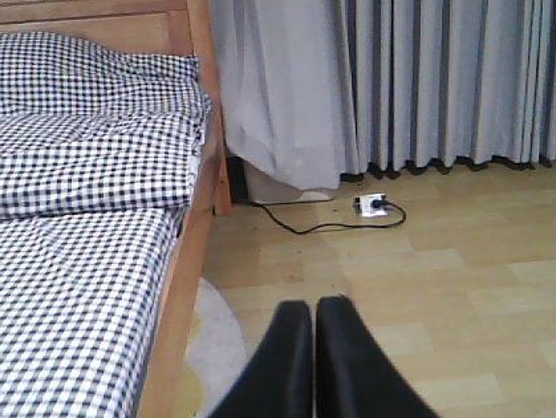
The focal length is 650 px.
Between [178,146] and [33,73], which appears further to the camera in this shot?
[33,73]

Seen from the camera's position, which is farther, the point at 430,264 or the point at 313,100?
the point at 313,100

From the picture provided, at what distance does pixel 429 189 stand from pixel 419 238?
1.296 ft

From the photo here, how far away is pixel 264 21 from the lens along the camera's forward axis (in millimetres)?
2139

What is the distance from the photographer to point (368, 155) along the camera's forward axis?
2.509 meters

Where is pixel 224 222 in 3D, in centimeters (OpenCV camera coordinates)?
(-18.2, 4.6, 230.1)

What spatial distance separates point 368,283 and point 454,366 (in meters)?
0.410

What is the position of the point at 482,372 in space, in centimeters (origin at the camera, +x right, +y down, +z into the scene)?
(46.3, 36.9, 149.4)

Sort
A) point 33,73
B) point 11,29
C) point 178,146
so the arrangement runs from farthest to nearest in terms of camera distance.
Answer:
point 11,29, point 33,73, point 178,146

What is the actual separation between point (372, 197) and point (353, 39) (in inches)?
22.34

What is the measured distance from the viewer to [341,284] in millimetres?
1875

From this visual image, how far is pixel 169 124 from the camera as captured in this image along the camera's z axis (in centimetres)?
152.3

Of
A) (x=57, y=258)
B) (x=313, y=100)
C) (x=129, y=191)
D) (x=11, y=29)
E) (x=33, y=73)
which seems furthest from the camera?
(x=313, y=100)

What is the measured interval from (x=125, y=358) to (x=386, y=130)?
1734 millimetres

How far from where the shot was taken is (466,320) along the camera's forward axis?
5.493 feet

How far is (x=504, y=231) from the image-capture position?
2084 mm

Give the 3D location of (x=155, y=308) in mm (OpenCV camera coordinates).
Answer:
(-197, 161, 1093)

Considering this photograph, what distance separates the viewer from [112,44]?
2.096 meters

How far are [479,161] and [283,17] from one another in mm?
942

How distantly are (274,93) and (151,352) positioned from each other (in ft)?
4.383

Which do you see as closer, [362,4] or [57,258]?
[57,258]

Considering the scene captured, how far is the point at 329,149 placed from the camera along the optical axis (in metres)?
2.298

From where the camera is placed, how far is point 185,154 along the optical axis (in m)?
1.411
